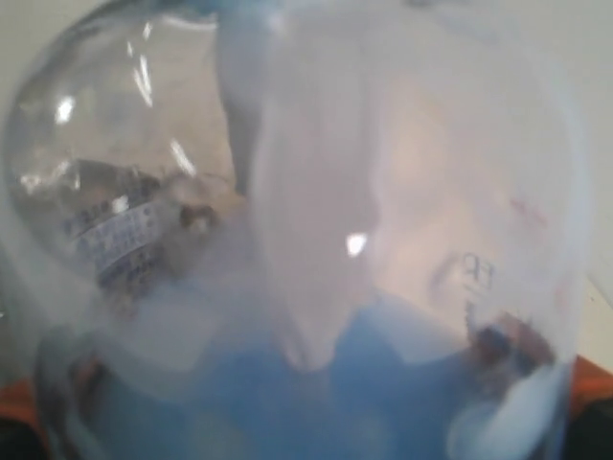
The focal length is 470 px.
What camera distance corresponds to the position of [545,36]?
42.3 cm

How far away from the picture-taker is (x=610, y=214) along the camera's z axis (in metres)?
0.361

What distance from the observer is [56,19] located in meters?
0.431

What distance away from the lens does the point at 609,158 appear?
0.370 meters

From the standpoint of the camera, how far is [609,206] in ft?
1.191

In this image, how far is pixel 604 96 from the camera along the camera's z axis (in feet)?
1.242

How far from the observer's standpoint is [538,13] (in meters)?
0.434
